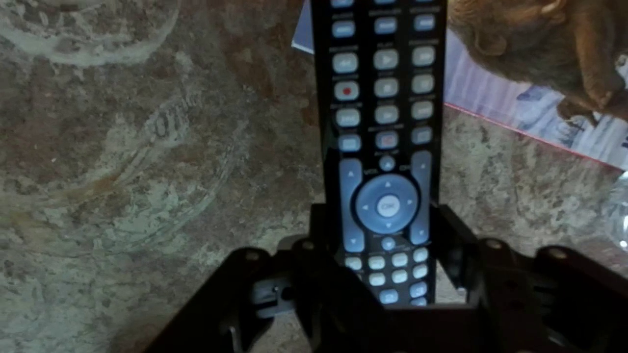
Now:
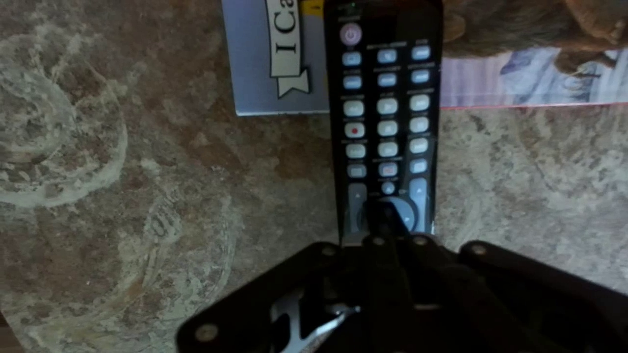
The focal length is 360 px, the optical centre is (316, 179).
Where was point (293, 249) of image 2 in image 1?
[285, 196]
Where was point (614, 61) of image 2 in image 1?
[597, 122]
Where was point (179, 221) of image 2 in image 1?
[186, 128]
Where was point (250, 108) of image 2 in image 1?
[306, 43]
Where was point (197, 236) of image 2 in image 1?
[197, 150]
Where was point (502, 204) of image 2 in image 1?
[478, 214]
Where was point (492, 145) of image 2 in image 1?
[488, 159]
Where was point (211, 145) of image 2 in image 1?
[253, 64]
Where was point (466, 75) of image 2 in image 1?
[491, 89]
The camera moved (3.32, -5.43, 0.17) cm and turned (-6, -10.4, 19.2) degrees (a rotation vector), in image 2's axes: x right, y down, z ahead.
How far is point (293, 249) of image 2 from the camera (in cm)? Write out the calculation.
Same point in image 1: (285, 196)
Lens distortion: small
With the camera's turn undone = (285, 196) rotated by (6, 10.4, -19.2) degrees = (350, 157)
Shift in y = 157 − 249 = -92 px
Pixels from centre = 157 − 179 = -22 px
Depth = (focal length × move down − pixels from centre × move ahead) / shift = (360 × (-5.43) − (-22) × 0.17) / (-92) = (-1954.8 − (-3.74)) / (-92) = -1951.06 / (-92) = 21.2 cm
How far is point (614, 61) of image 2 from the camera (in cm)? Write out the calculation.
Same point in image 1: (597, 122)
Lens distortion: small
With the camera's turn undone = (597, 122) rotated by (6, 10.4, -19.2) degrees = (683, -54)
Shift in y = -54 − 61 = -115 px
Pixels from centre = -54 − 179 = -233 px
Depth = (focal length × move down − pixels from centre × move ahead) / shift = (360 × (-5.43) − (-233) × 0.17) / (-115) = (-1954.8 − (-39.61)) / (-115) = -1915.19 / (-115) = 16.7 cm
